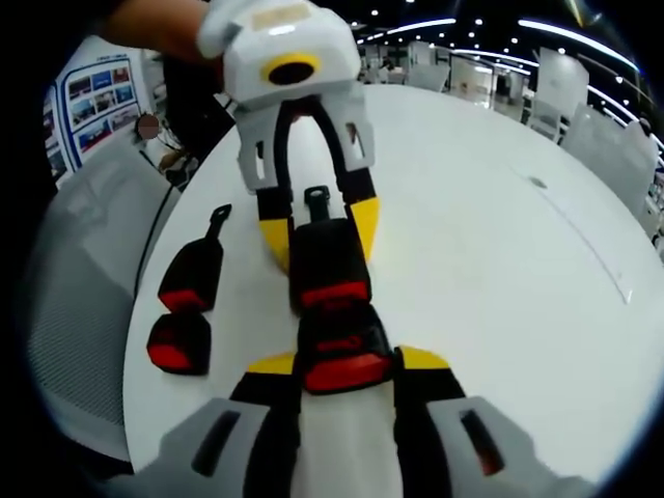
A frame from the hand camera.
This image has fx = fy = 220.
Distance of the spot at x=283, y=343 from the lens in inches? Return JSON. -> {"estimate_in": 5.3}
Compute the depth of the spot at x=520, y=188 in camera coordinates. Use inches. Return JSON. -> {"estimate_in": 9.1}
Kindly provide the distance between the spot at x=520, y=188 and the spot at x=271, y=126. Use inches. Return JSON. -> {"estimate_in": 13.1}
